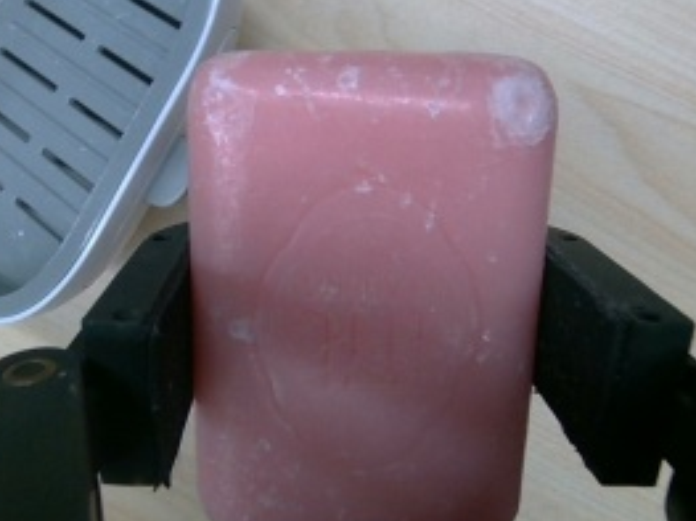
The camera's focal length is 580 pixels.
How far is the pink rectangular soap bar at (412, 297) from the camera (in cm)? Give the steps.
Real size ~ 4.9 cm
Endpoints: (197, 297), (538, 297)
Size in the image = 538 - 197 = 341 px
Depth = focal length * real size / size in the image = 580 * 4.9 / 341 = 8.3 cm
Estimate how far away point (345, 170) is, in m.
0.078
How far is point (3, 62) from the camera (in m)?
0.168
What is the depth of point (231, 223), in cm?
8.0
